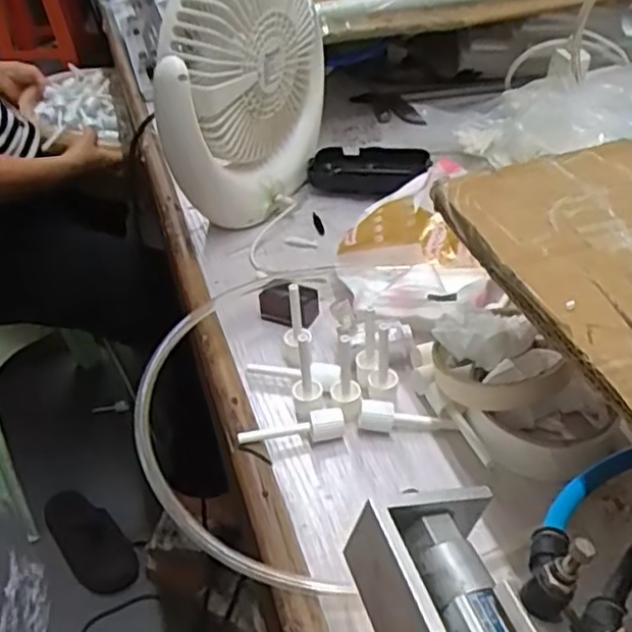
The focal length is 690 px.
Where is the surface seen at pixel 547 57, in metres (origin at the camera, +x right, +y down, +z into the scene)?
(0.241, -0.268, 0.711)

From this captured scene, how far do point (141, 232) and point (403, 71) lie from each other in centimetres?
60.4

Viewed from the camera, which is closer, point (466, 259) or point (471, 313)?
point (471, 313)

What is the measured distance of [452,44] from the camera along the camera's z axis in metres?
0.833

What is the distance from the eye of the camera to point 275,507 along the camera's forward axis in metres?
0.385

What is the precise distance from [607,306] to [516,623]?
134 millimetres

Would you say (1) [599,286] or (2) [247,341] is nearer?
(1) [599,286]

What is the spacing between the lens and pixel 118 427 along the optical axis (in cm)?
136.2

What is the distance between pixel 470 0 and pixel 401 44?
0.735 ft

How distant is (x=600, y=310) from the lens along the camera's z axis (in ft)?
0.962

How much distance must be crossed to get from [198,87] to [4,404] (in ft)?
3.703

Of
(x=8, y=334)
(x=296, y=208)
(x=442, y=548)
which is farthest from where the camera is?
(x=8, y=334)

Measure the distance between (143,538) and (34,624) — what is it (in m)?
0.453

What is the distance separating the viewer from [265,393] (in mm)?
463

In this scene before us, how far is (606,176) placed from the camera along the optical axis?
37.0 cm

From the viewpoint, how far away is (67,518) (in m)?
1.206

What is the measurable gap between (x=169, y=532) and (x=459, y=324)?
812mm

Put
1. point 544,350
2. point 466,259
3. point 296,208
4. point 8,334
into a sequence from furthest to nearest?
point 8,334
point 296,208
point 466,259
point 544,350

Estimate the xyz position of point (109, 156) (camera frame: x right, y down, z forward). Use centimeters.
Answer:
(-30.0, -23.2, 99.3)

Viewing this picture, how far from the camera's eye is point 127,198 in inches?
44.29

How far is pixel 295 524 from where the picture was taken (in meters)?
0.386

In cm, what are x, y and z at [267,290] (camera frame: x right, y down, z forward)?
(-3.5, -1.9, 50.4)

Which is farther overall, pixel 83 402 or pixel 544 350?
pixel 83 402
